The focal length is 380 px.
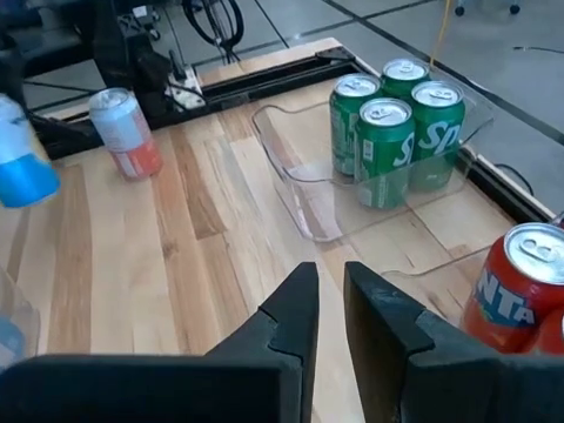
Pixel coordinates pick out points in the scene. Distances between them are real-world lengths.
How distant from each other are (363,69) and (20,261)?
0.630 m

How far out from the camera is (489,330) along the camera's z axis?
301mm

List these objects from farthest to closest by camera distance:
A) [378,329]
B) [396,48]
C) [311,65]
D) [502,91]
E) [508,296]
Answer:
[396,48], [502,91], [311,65], [508,296], [378,329]

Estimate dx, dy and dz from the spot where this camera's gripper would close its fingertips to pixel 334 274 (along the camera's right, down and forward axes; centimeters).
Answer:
(4.4, 5.0, 31.2)

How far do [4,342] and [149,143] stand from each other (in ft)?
1.005

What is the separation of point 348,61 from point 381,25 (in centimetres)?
280.5

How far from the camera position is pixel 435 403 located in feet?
0.168

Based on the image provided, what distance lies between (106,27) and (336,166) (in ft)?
1.305

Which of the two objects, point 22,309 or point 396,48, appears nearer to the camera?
point 22,309

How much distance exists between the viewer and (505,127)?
201.4 centimetres

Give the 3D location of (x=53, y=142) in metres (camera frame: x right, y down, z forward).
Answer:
(-0.383, -0.115, 0.651)

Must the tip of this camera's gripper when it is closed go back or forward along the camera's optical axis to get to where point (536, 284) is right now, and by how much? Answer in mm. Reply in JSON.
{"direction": "forward", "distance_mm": 139}

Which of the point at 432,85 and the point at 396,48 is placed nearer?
the point at 432,85

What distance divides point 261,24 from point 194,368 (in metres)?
3.837

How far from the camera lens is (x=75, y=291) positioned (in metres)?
0.452

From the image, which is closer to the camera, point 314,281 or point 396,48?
point 314,281

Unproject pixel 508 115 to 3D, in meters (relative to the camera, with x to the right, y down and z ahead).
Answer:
(1.260, -0.533, 2.088)

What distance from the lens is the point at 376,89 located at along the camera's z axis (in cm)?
43.9

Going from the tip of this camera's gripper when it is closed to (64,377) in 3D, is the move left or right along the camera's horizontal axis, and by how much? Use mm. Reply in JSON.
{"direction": "left", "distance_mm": 34}

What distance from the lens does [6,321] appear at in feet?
1.255

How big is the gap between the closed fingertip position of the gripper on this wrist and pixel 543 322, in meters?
0.215

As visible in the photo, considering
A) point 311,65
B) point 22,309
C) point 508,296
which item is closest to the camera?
point 508,296

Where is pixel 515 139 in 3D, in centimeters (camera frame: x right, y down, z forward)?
(120.8, -37.4, 194.0)

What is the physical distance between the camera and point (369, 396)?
3.18 inches

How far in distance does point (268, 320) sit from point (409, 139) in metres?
0.372

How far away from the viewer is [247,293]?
1.374 ft

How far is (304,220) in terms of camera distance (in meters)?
0.483
